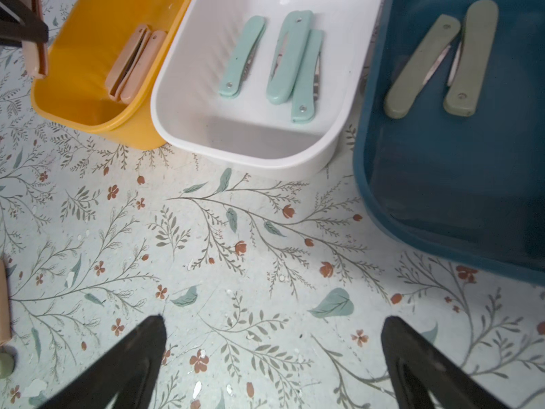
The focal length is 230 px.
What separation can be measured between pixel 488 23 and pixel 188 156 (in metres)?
0.29

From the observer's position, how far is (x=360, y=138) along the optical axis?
136mm

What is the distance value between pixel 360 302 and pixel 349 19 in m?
0.26

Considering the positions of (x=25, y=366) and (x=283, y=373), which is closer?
(x=283, y=373)

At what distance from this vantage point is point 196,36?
0.22 m

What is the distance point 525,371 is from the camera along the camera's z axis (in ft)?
0.47

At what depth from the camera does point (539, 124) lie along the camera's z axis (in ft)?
0.56

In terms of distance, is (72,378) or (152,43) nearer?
(72,378)

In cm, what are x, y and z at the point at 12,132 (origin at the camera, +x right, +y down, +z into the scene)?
(-40.1, -10.4, 35.2)

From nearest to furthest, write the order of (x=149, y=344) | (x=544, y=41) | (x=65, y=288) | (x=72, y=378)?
(x=149, y=344) → (x=544, y=41) → (x=72, y=378) → (x=65, y=288)

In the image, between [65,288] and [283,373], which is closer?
[283,373]

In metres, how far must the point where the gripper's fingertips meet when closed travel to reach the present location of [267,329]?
0.10

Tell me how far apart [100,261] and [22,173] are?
0.669 feet

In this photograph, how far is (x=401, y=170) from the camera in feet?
0.62

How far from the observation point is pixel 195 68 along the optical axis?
8.81 inches

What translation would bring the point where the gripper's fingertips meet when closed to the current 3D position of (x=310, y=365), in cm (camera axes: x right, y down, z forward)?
(2.8, 6.5, 8.0)

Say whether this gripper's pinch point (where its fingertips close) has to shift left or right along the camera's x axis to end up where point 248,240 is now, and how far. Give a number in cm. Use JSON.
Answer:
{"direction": "left", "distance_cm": 2.3}

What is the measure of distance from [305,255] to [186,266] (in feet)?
0.38

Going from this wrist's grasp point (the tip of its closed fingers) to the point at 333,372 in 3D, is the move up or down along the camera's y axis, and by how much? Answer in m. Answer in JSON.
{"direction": "down", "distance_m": 0.067}

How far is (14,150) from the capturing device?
34.0cm

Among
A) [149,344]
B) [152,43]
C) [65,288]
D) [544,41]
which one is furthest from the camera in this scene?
[152,43]

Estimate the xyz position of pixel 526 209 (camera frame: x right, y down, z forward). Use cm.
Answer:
(18.0, 0.3, 16.1)

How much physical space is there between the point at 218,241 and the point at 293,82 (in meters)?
0.16

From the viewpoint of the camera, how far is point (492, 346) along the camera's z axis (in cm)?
15.1

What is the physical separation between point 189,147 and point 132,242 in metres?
0.14

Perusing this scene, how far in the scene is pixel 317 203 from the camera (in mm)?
203

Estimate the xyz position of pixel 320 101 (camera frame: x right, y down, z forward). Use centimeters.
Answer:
(4.7, -9.5, 22.3)
